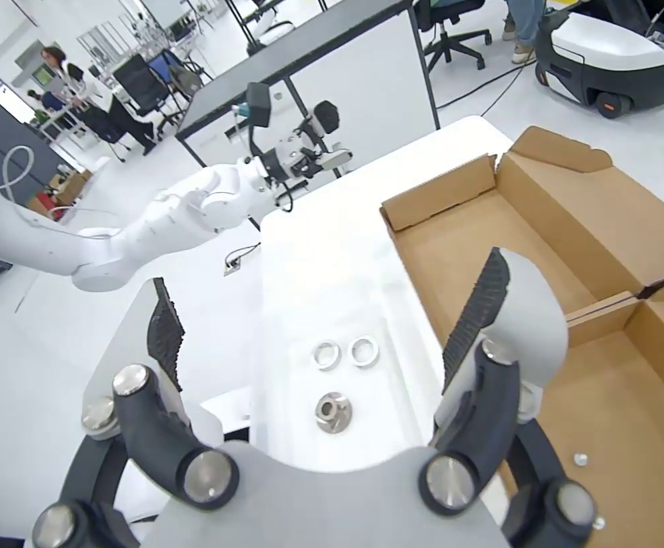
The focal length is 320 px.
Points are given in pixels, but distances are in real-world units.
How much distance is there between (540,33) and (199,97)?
163.1 cm

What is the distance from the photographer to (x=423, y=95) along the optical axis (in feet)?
3.027

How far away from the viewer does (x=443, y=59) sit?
2.257 metres

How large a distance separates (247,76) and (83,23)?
5.975m

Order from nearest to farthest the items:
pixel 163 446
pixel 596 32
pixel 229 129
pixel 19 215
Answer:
pixel 163 446 → pixel 19 215 → pixel 229 129 → pixel 596 32

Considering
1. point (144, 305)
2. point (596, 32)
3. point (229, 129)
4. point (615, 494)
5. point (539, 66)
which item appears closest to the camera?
point (144, 305)

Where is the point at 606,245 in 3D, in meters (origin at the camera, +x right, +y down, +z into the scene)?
(0.340, -0.034, 0.381)

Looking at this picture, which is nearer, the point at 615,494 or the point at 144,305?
the point at 144,305

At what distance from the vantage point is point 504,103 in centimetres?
174.2

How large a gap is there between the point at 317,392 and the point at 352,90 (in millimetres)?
799

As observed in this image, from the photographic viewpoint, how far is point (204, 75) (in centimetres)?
383.3

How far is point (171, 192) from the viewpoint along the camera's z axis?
20.89 inches

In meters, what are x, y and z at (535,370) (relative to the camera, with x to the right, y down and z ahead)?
(0.051, 0.025, 0.081)

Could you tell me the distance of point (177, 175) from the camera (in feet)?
10.093

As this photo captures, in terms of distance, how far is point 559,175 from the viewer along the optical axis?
51.7 centimetres

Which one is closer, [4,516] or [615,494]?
[615,494]

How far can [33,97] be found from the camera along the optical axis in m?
4.108

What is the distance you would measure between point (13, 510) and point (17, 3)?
279.82 inches

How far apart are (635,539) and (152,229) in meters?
0.737

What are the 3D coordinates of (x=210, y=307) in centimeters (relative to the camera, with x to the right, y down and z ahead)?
(-69.8, 18.5, 179.9)

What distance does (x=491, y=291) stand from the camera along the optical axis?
0.302 feet

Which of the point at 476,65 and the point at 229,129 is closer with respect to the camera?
the point at 229,129

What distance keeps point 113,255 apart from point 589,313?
73.7cm
